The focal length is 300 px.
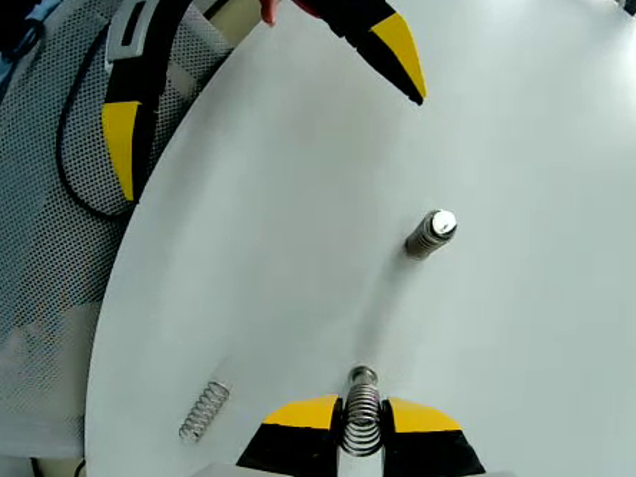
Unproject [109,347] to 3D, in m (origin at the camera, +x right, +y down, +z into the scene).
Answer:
(-0.171, 0.083, 0.191)

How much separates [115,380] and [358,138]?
26.4 centimetres

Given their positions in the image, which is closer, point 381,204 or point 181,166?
point 381,204

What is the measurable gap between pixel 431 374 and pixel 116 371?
0.235 meters

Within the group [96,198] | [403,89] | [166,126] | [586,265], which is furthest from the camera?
[166,126]

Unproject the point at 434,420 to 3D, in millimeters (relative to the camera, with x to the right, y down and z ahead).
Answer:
(35, 57, 77)

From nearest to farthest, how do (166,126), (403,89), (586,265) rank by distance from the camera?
(403,89)
(586,265)
(166,126)

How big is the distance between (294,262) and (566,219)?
198mm

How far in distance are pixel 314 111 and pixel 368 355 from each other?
16.9 centimetres

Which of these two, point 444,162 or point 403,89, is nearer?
point 403,89

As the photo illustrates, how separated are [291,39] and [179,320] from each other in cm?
24.1

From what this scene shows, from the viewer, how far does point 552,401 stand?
0.470 feet

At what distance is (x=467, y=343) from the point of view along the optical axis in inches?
6.38

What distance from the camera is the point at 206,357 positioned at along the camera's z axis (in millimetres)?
180

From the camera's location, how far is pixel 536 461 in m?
0.134

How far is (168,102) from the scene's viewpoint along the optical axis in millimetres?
224

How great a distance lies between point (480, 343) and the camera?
0.161m

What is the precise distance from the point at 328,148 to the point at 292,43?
11.5 centimetres

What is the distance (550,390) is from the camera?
0.477ft

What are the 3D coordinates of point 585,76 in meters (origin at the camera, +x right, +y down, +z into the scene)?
(0.269, -0.179, 0.189)

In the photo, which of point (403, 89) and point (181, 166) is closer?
point (403, 89)

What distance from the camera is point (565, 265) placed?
16.1 centimetres

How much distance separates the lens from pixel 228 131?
21.0 centimetres
